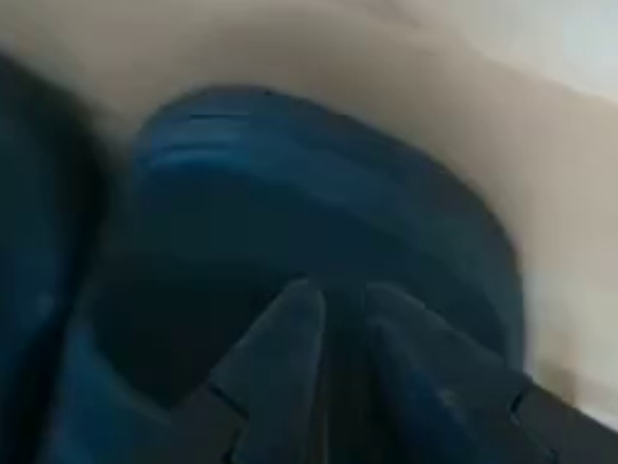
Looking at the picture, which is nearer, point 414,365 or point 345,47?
point 414,365

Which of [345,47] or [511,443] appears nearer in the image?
[511,443]

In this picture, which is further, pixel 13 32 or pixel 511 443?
pixel 13 32

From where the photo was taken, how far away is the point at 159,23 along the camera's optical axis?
0.472 feet

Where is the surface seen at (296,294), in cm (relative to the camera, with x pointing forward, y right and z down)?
(9.9, -0.2, 0.8)

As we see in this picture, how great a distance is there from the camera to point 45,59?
0.506 ft

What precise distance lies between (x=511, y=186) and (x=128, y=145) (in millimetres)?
80

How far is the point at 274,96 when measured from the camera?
0.141m

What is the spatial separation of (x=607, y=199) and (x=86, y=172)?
0.105m

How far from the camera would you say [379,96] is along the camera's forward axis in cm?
14.8

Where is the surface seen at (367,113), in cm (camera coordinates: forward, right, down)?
(15.2, 1.1, -2.3)

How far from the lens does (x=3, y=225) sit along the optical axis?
0.154 meters

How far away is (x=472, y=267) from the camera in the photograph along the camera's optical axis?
0.143 meters

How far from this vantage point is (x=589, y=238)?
166 mm

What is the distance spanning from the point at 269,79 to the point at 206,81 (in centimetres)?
1.3

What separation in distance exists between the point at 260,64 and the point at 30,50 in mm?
47

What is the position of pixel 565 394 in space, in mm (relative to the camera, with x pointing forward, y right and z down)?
(208, 65, 41)

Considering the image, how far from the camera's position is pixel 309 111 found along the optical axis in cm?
14.0

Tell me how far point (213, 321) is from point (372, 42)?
5.8cm

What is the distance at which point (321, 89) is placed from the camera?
5.86 inches
